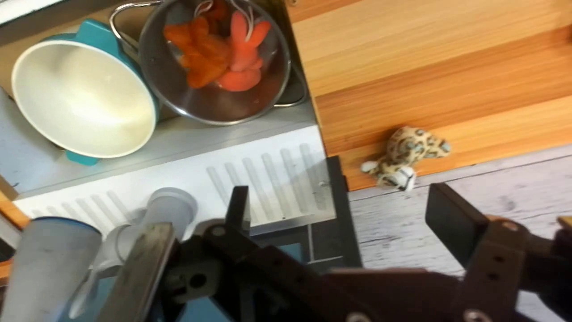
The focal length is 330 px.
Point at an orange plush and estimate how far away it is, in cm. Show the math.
Position in the image: (201, 58)
Opposite edges: (179, 58), (221, 37)
Size in pixels = √((221 − 179)² + (58 − 37)²) = 47 px
True size ≈ 4.4 cm
Depth = focal length × true size ÷ size in pixels = 330 × 4.4 ÷ 47 = 30.9 cm
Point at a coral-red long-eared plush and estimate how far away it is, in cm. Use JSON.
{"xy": [245, 55], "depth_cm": 30.9}
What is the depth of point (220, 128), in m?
0.334
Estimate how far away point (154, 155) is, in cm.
33.1
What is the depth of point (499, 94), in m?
0.260
